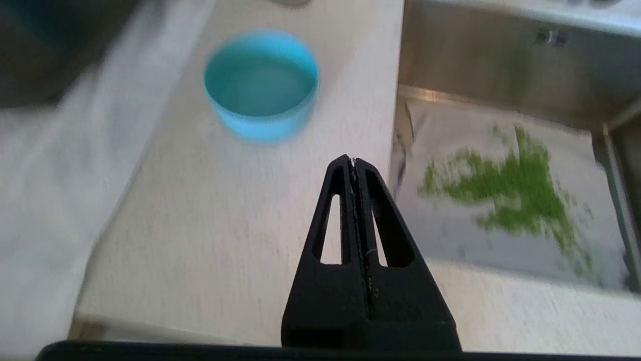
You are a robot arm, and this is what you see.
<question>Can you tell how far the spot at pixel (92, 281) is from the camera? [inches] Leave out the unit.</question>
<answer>11.2</answer>
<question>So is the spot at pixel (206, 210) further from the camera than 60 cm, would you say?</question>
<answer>No.</answer>
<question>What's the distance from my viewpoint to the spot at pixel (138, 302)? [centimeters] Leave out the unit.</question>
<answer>28.2</answer>
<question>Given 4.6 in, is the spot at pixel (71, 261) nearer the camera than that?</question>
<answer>No.</answer>
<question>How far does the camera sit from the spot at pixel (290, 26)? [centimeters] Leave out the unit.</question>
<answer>41.4</answer>
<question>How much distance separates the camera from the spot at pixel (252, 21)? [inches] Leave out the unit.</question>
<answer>16.3</answer>
